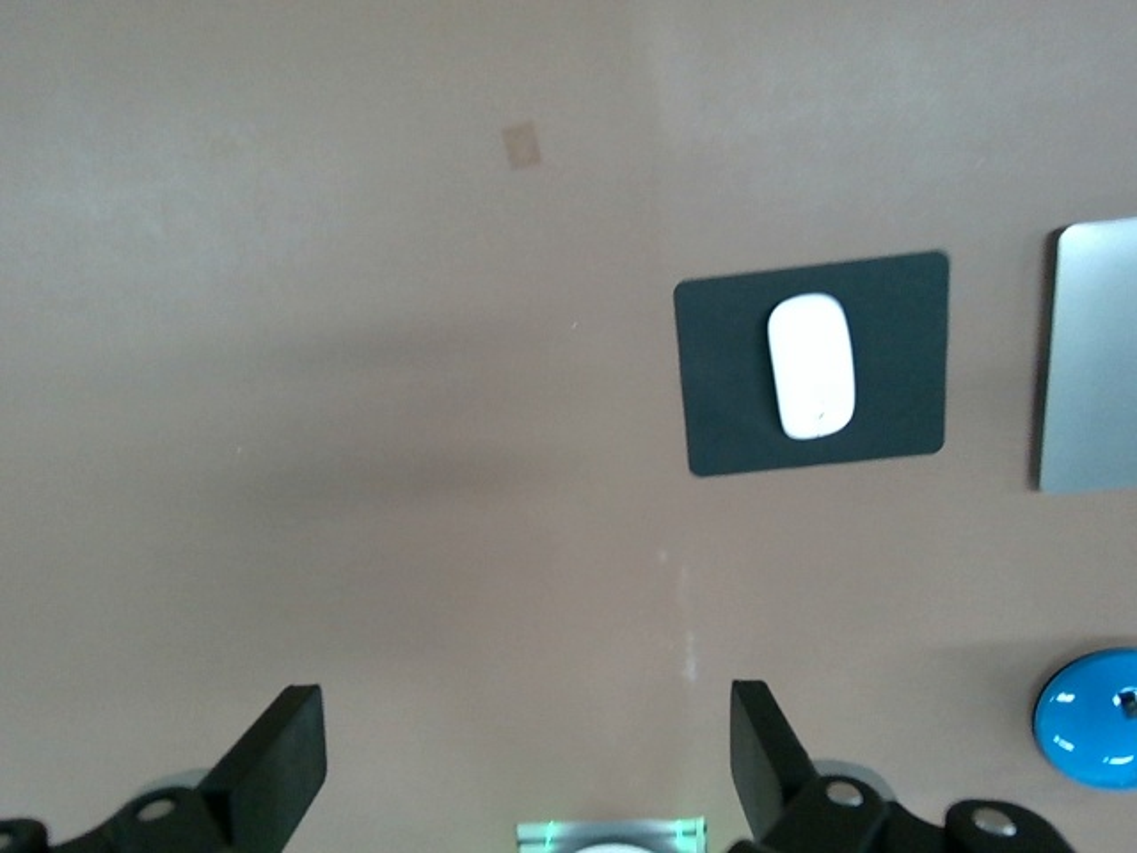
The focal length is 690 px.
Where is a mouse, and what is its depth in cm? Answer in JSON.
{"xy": [812, 365], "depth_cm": 53.5}
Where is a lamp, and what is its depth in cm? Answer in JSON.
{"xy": [1088, 717], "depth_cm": 62.0}
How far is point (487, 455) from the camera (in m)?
0.582
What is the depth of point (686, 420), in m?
0.565
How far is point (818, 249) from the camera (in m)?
0.518
